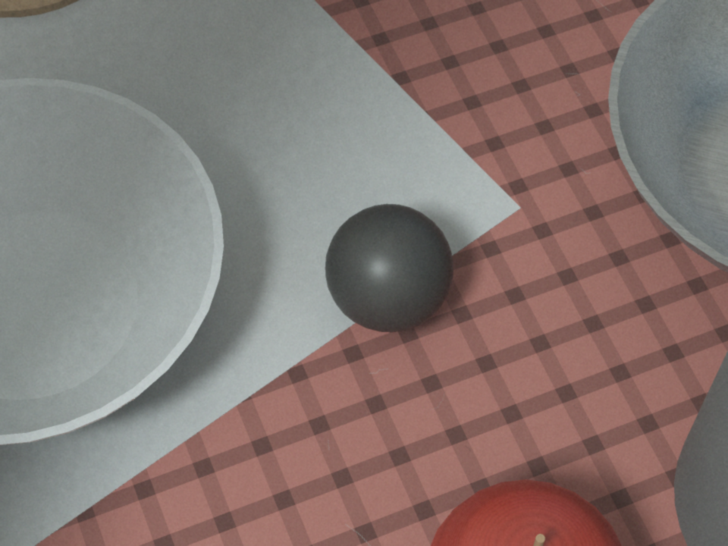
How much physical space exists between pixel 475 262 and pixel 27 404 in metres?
0.160

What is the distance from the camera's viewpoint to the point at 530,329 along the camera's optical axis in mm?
524

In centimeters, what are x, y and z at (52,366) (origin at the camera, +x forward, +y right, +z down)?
(51.1, -10.4, 3.1)

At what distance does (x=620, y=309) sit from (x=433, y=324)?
0.213 feet

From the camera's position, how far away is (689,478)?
0.472m

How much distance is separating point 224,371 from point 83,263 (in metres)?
0.064

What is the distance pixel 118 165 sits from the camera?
53.2cm

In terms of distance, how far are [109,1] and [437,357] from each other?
19.7cm

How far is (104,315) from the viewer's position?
1.707ft

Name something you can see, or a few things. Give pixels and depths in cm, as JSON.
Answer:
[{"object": "ball", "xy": [389, 268], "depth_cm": 48.9}]

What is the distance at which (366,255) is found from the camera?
0.491 metres

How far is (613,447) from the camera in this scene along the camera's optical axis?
503 mm

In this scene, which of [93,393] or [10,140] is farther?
[10,140]

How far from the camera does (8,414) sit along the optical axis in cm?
49.5

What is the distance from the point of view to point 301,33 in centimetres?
58.7

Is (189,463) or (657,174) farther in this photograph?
(657,174)

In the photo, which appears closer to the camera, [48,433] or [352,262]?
[48,433]

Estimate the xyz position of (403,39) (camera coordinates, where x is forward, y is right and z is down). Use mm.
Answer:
(587, 15, -89)
